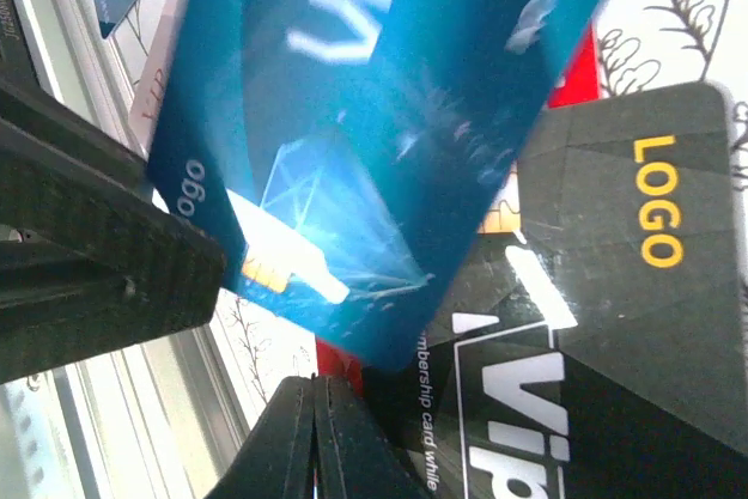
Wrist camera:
What's the left/right, up/down, in/out move that gets the jaws onto the black Vip card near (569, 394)? Use a full sentence.
Answer:
The three-part move needed to put the fingertips on the black Vip card is 3.3 cm right, 2.2 cm up and 1.9 cm back.
